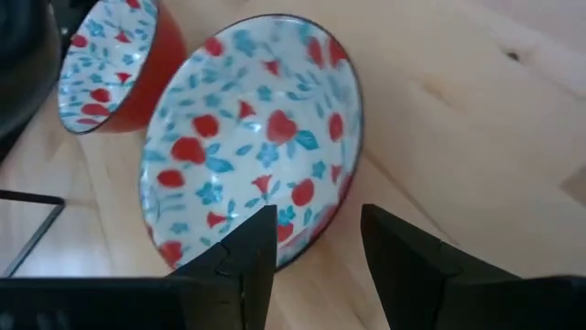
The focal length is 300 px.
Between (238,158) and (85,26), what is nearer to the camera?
(238,158)

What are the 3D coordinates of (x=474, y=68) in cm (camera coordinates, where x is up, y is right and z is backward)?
(4.7, 8.4, -13.7)

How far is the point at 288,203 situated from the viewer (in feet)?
0.51

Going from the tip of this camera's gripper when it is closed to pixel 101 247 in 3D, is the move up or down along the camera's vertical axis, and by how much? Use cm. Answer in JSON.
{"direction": "down", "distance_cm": 4.9}

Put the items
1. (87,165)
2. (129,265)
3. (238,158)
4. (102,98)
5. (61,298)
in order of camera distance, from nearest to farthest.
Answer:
(61,298), (238,158), (129,265), (102,98), (87,165)

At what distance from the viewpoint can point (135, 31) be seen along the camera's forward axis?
0.816 ft

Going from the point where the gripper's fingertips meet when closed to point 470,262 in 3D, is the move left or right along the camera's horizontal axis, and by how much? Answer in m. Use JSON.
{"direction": "right", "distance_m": 0.028}

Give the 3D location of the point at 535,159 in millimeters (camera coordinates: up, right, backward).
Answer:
(4, 97, -118)

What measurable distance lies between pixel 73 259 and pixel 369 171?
28.1 centimetres

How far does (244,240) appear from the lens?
7.5 cm

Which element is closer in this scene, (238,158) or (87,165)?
(238,158)

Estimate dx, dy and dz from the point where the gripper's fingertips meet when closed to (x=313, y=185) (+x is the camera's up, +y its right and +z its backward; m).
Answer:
(0.010, -0.001, -0.042)

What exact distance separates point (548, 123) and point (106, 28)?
30.5cm

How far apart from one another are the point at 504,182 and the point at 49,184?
417 millimetres

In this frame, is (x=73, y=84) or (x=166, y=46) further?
(x=73, y=84)

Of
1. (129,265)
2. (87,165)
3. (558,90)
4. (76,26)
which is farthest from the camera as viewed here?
(76,26)

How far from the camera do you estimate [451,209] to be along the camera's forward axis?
0.422 ft

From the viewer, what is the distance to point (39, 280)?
35 millimetres

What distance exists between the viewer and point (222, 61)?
0.16 m

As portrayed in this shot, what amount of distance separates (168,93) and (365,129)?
10.9 centimetres

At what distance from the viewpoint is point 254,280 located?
7.0cm

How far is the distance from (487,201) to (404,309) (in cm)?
7.4

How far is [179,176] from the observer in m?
0.17

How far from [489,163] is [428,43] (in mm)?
69

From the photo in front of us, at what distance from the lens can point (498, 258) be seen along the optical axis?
0.383 ft

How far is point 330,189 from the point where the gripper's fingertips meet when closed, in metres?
0.04

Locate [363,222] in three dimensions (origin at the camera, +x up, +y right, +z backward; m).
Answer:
(-0.019, 0.024, -0.106)
